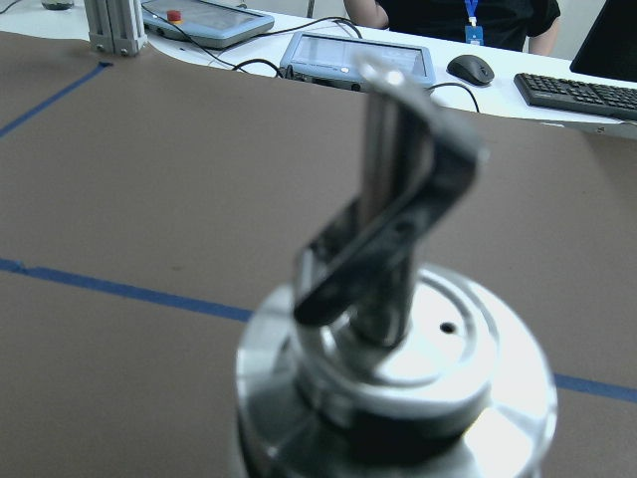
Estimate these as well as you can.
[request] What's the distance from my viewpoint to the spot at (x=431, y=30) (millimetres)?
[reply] Roughly 1419 mm from the viewpoint.
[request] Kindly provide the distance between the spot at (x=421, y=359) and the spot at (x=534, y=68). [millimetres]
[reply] They're about 1160 mm apart.
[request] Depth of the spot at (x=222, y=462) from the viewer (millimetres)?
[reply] The depth is 231 mm.
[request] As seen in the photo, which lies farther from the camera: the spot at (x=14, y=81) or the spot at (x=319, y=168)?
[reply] The spot at (x=14, y=81) is more distant.
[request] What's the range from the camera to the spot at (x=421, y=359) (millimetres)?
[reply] I'd estimate 138 mm.
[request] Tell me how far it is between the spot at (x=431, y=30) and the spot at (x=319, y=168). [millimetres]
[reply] Around 1172 mm, point to point.
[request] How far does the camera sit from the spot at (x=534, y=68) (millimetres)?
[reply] Roughly 1096 mm from the viewpoint.
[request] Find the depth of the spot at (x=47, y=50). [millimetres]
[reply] Roughly 611 mm.
